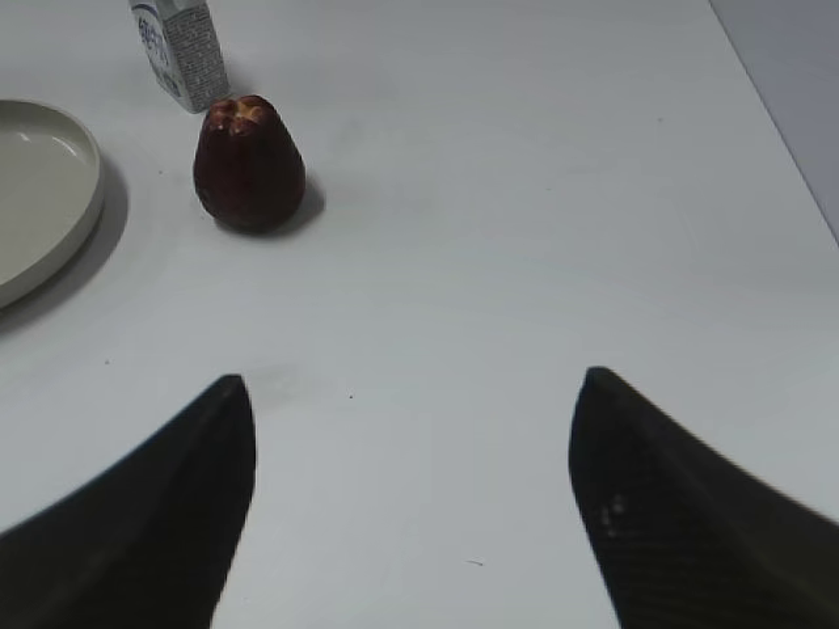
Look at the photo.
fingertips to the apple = 33.3 cm
